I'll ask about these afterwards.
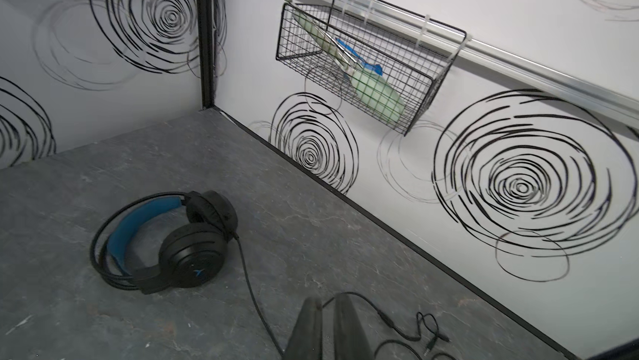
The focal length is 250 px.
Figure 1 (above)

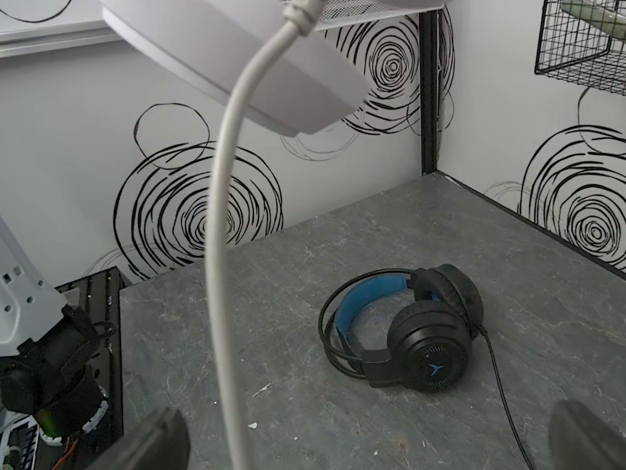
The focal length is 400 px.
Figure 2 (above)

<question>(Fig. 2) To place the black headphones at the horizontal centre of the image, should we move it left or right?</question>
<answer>left</answer>
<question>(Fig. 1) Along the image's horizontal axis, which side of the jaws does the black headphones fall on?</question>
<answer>left</answer>
